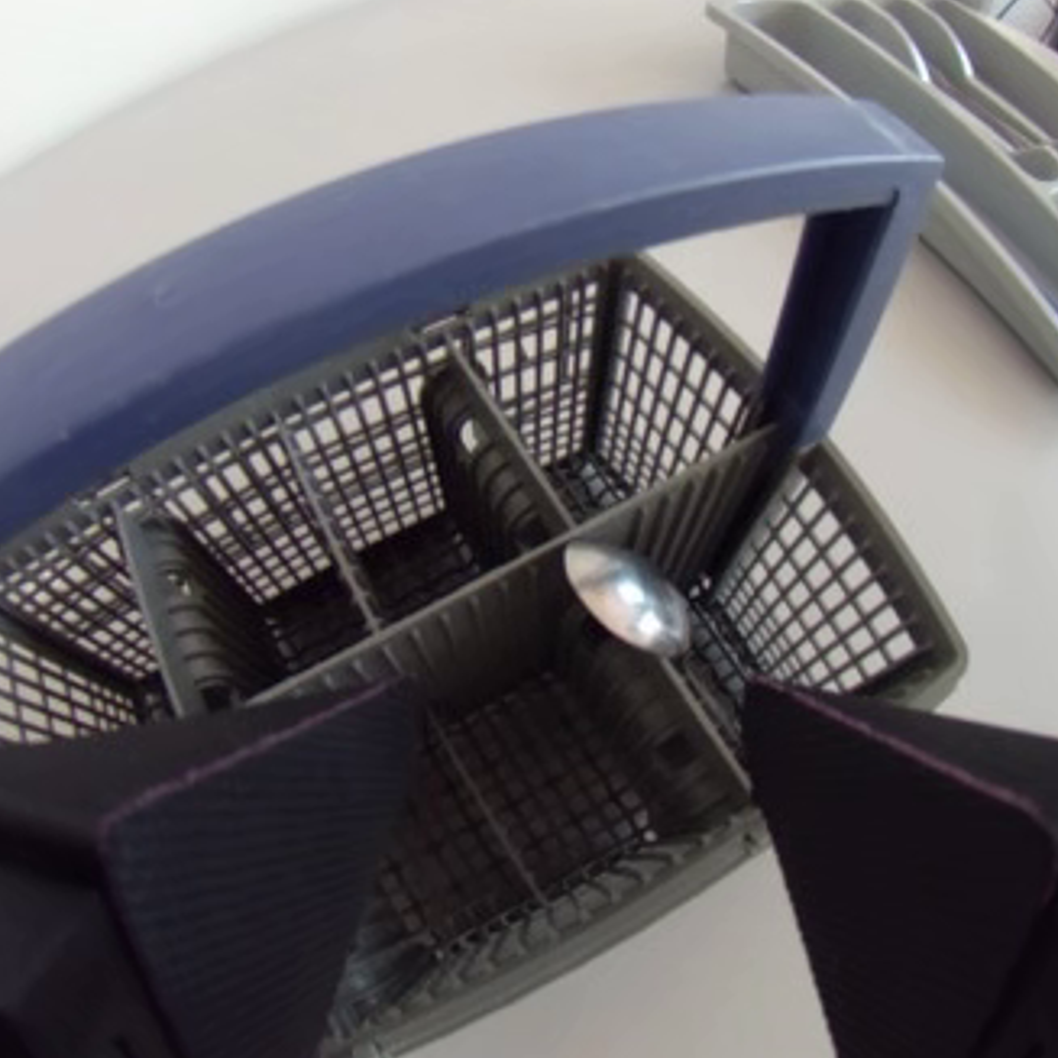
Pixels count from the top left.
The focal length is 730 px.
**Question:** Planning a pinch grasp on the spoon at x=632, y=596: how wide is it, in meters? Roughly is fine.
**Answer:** about 0.02 meters

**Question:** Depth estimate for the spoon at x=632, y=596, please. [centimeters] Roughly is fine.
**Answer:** about 16 centimeters

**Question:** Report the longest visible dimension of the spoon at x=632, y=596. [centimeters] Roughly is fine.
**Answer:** about 3 centimeters

